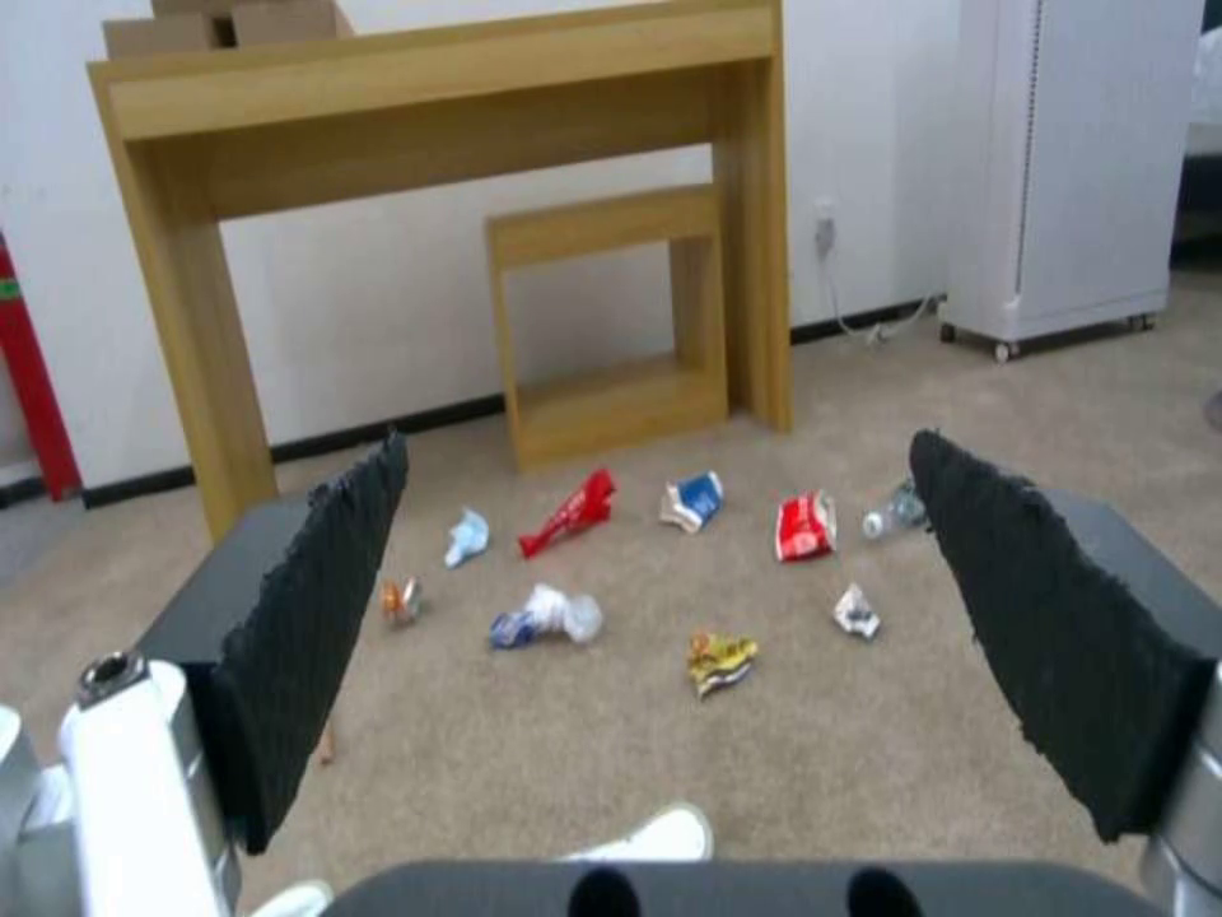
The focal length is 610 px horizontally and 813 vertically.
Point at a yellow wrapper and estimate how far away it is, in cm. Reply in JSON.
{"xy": [721, 659], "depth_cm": 85.3}
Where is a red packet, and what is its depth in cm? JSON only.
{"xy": [803, 526], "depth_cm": 108.6}
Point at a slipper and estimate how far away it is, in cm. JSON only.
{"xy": [651, 834], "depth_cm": 64.6}
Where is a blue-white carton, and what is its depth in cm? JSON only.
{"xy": [690, 498], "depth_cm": 122.9}
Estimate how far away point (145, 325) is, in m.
1.712
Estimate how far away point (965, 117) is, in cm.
177.5
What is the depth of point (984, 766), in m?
0.685
